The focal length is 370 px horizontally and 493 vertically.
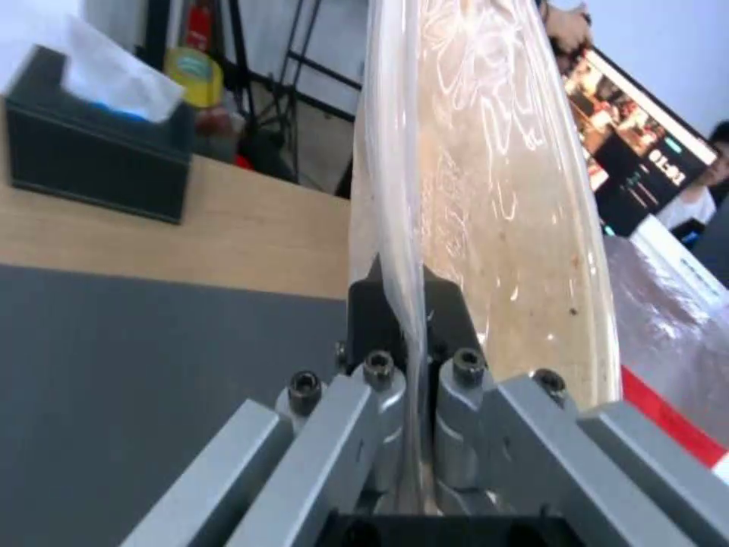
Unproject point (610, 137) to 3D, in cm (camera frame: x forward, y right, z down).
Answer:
(137.1, 92.6, -38.3)

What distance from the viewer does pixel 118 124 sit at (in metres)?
0.486

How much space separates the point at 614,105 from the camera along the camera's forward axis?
1367mm

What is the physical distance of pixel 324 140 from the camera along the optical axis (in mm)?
2733

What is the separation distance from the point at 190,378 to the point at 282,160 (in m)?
1.774

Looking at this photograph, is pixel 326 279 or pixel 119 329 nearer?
pixel 119 329

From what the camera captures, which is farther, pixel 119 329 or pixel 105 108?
pixel 105 108

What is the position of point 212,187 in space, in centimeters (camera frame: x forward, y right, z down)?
(64.4, -26.1, -11.4)

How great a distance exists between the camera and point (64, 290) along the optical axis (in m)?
0.425

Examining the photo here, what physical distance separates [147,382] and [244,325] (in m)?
0.133

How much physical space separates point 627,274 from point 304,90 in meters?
2.664

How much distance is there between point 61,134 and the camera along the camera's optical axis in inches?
17.77

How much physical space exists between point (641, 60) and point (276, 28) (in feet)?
9.789

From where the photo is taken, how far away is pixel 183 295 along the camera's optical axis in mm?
496

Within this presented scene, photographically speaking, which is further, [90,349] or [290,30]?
[290,30]

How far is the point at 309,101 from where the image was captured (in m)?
2.901

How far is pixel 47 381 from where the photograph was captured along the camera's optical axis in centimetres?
36.9
